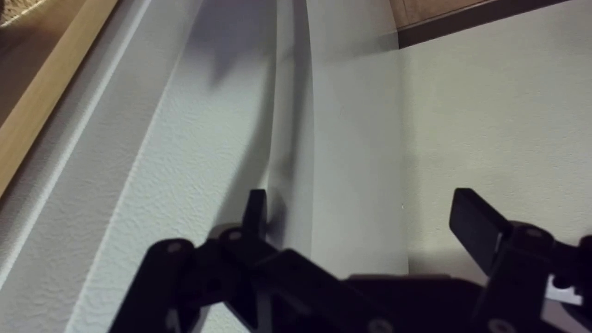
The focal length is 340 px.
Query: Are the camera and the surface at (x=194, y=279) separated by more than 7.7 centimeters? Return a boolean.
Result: True
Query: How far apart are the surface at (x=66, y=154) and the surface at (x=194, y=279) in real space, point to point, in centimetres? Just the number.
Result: 12.4
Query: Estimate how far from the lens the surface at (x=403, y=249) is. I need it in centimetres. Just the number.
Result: 79.8
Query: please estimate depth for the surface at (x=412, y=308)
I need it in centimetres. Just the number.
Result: 8.6
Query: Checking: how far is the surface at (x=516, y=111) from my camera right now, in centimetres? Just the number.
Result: 92.4
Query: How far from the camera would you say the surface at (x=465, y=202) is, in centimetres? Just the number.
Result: 15.0
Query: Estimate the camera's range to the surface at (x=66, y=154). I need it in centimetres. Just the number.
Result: 18.3
